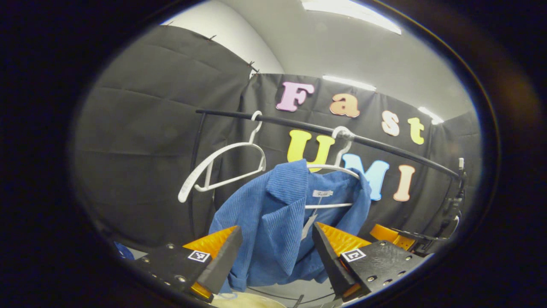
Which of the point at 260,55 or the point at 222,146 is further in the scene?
the point at 260,55

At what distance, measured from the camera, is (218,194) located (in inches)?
41.87

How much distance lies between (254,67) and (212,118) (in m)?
0.921

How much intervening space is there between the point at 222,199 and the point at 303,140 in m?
0.864

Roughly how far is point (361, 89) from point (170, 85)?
59.38 inches

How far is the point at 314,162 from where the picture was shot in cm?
96.0

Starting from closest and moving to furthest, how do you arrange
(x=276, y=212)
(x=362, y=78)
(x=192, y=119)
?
(x=276, y=212) → (x=192, y=119) → (x=362, y=78)

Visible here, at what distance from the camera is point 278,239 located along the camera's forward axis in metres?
0.201

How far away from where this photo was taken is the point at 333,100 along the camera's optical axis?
98.7cm

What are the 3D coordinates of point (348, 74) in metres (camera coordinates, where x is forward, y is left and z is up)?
(2.121, -1.654, 2.029)

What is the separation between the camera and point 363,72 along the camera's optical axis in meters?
1.811

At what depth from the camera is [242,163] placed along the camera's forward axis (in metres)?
1.053

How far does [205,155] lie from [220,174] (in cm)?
23.4

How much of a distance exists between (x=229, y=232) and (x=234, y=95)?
1282mm

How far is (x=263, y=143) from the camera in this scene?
3.588ft

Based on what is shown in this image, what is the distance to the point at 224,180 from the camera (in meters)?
1.072

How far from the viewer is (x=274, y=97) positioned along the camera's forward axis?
1.155m

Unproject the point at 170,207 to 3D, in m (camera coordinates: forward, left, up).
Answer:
(0.702, 0.740, -0.417)

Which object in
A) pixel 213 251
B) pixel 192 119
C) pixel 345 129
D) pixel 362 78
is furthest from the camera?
pixel 362 78

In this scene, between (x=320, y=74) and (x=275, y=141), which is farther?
(x=320, y=74)

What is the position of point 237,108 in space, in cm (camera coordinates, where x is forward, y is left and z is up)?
(118.2, 33.7, 51.1)

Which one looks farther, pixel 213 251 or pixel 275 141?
pixel 275 141

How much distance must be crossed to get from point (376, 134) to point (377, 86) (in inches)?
97.87
